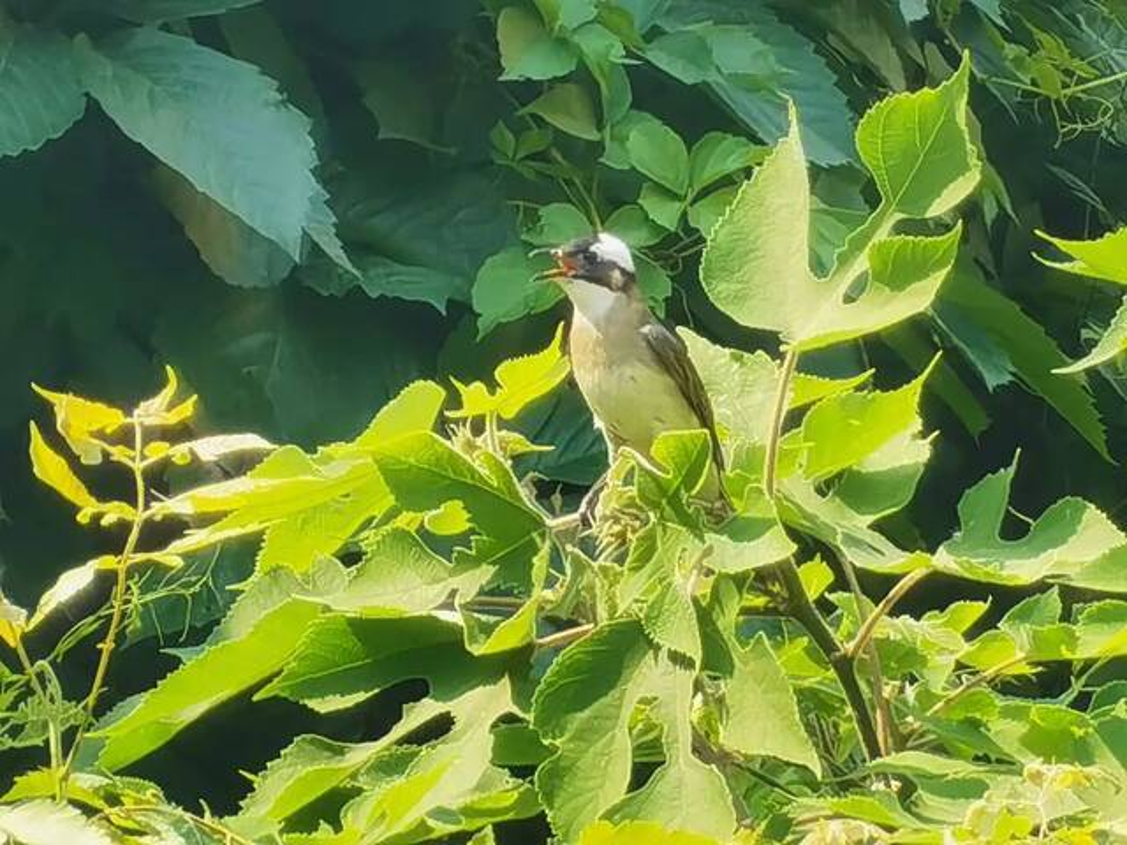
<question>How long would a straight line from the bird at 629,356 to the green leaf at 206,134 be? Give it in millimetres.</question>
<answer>461 millimetres.</answer>
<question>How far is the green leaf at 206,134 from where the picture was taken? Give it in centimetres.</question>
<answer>160.2 centimetres.</answer>
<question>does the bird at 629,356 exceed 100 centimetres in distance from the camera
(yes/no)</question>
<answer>Yes.</answer>
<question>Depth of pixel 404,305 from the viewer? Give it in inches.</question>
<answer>67.3 inches.</answer>
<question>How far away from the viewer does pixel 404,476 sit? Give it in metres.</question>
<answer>1.040 metres.</answer>
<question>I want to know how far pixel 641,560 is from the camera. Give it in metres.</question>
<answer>1.032 metres.</answer>
